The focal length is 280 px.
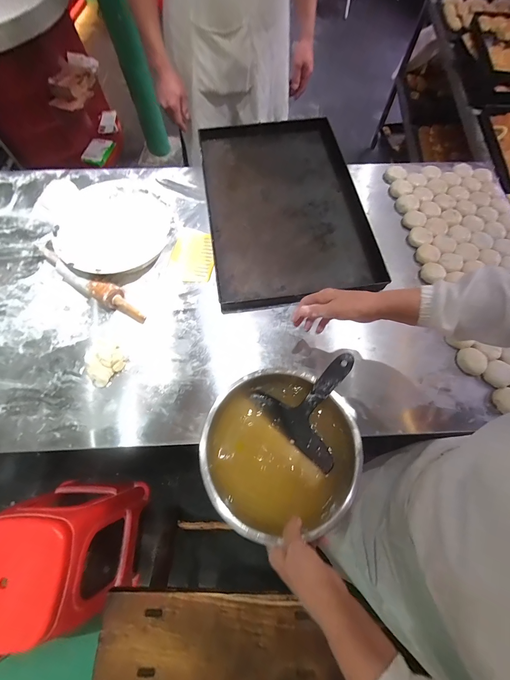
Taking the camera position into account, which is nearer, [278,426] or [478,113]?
[278,426]

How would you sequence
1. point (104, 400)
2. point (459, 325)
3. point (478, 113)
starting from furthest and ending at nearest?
point (478, 113) > point (104, 400) > point (459, 325)

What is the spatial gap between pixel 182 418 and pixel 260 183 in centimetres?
68.0

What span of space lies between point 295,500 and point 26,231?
942 mm

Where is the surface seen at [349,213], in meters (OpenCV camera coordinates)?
(0.264, -0.351, 0.785)

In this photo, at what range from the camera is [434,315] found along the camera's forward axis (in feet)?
1.353

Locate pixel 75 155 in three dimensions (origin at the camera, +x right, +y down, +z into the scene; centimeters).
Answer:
(-102.9, -105.8, 161.9)

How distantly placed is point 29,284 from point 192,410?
538mm

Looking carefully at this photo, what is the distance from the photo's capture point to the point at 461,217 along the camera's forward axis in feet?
2.548

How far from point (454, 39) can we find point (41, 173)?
5.779 feet

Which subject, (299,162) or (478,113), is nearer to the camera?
(299,162)

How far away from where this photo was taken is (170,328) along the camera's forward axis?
671mm

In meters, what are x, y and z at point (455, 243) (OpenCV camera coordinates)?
(0.533, -0.257, 0.752)

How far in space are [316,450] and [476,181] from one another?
0.920m

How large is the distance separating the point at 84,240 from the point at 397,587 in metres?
0.906

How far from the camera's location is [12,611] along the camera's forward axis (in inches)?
28.82

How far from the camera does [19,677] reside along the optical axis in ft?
2.148

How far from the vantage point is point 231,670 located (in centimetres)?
58.6

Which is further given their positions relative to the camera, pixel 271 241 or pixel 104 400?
pixel 271 241

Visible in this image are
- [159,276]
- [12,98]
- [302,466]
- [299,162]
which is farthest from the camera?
[12,98]

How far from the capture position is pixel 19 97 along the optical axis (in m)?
1.375

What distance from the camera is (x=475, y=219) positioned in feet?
2.547

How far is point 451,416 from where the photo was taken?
1.971 ft
